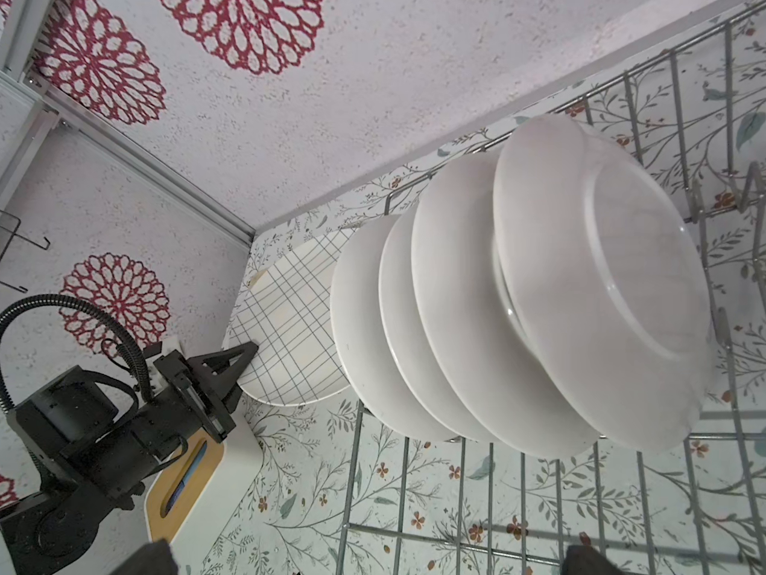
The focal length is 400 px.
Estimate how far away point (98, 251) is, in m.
0.685
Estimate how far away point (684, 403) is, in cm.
22.2
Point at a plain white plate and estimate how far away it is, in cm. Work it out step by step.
Pixel: (504, 388)
Edge pixels: (436, 174), (538, 456)
Size in pixels = sqrt((538 - 436)^2 + (456 - 174)^2) = 300 px
Real size: about 16.8 cm
Distance from the camera = focal length * real size / size in pixels = 400 * 16.8 / 300 = 22.4 cm
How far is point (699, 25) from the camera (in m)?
0.370
